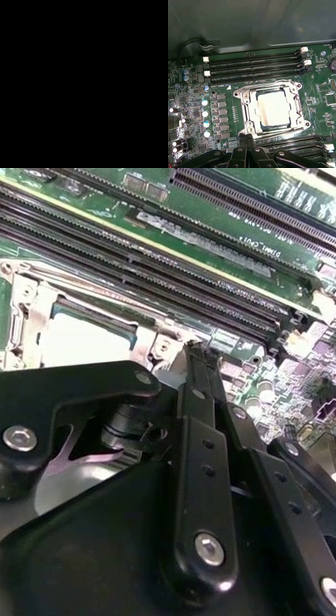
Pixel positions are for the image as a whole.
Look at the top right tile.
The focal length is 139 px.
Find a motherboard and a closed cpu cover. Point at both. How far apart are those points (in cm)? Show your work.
Motherboard: pixel (192, 105), depth ≈ 19.2 cm
Closed cpu cover: pixel (272, 86), depth ≈ 20.0 cm
Gap in the image plane ≈ 11.7 cm
Depth gap = 20.0 - 19.2 = 0.8 cm
Total distance = √(gap in the image plane² + depth gap²) = √(11.7² + 0.8²) = 11.7 cm
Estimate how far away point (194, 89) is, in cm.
19.7
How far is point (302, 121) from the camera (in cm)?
18.9
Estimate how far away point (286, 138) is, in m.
0.188
